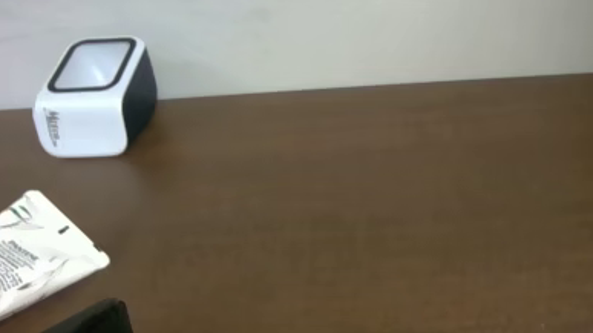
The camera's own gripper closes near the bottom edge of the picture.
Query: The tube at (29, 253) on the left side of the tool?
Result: Yes
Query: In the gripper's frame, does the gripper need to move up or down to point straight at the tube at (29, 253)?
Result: To aim directly at the tube at (29, 253), the end effector must shift, in its own frame, down.
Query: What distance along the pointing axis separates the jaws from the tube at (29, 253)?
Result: For the fingertips to be even with the tube at (29, 253), the arm must advance 197 millimeters.
